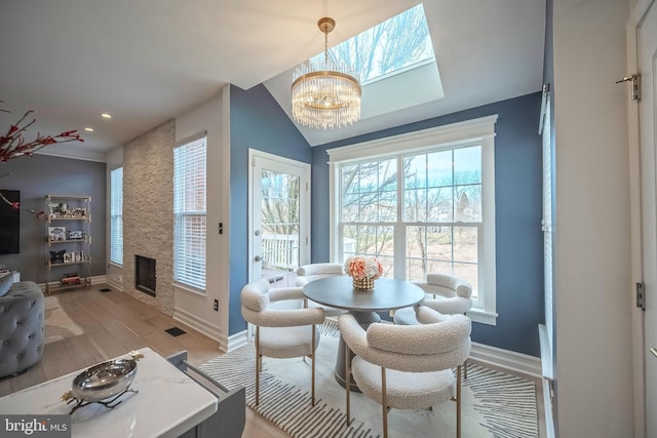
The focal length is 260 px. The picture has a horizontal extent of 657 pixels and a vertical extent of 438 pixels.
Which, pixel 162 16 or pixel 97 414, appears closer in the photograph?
pixel 97 414

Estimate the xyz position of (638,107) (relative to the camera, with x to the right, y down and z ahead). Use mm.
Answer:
(1248, -451, 1048)

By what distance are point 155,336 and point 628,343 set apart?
12.5 feet

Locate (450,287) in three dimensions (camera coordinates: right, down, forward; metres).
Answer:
(1.09, 0.62, 2.33)

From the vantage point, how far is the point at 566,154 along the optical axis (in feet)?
3.88

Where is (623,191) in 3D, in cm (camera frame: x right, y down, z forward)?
(124, -12, 109)

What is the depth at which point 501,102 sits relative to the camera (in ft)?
7.91

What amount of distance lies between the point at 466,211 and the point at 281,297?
6.50ft

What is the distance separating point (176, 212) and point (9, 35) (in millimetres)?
2018

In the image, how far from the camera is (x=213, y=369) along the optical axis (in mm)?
2322

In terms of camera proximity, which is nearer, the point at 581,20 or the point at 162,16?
the point at 581,20

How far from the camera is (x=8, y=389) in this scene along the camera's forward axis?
2043mm

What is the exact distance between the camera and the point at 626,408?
1084mm

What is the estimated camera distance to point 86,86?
8.95 feet

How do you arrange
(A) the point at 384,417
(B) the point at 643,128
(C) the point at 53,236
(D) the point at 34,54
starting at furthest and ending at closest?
(C) the point at 53,236 → (D) the point at 34,54 → (A) the point at 384,417 → (B) the point at 643,128

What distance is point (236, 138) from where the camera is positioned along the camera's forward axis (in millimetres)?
2785

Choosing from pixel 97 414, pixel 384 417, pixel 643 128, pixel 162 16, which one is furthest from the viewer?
pixel 162 16

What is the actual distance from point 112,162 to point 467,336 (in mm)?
6545

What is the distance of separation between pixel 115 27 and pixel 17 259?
504 centimetres

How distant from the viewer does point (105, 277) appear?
17.5 feet

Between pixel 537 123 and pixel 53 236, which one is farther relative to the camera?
pixel 53 236

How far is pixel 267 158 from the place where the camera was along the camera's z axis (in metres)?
3.10

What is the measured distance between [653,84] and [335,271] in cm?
262
